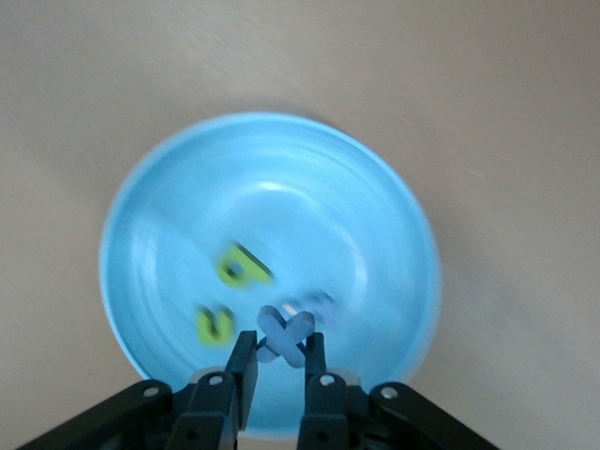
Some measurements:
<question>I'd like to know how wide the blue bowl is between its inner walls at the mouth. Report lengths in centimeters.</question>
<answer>18.9</answer>
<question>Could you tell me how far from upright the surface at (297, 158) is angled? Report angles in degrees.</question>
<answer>69</answer>
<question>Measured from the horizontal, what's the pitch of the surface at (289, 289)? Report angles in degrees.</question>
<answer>1</answer>
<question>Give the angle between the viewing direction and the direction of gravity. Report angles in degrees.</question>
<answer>11</answer>
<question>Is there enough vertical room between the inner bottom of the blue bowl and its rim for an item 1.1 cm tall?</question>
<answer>Yes</answer>
